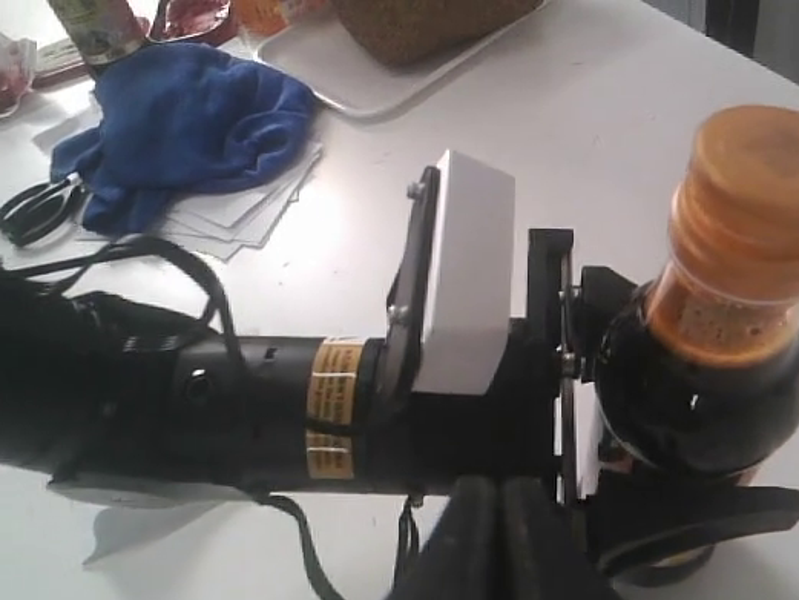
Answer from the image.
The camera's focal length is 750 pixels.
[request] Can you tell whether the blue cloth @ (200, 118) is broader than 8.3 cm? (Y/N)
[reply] Y
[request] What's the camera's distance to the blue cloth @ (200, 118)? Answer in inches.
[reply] 22.9 in
